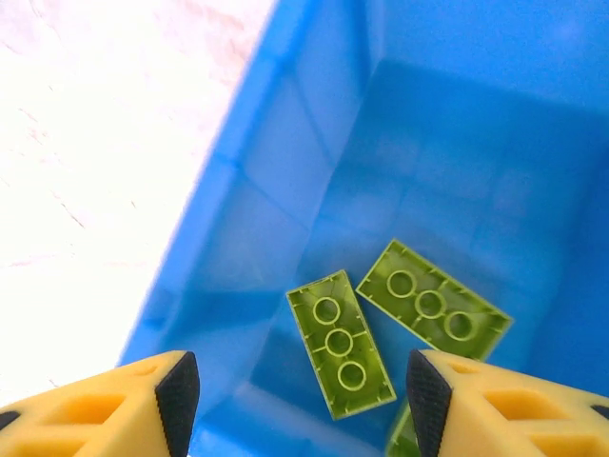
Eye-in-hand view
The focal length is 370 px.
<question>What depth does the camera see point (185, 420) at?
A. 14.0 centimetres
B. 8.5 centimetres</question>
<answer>B</answer>
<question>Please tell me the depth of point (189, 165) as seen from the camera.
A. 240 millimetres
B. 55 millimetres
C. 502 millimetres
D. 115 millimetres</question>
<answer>A</answer>
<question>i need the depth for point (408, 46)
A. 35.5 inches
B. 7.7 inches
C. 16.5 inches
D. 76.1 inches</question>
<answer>B</answer>
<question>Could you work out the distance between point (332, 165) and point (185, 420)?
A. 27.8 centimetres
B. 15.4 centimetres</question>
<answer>B</answer>
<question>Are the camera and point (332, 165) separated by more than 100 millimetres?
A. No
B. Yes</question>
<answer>B</answer>
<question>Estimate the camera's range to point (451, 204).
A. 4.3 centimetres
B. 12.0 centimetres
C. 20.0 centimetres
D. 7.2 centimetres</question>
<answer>C</answer>
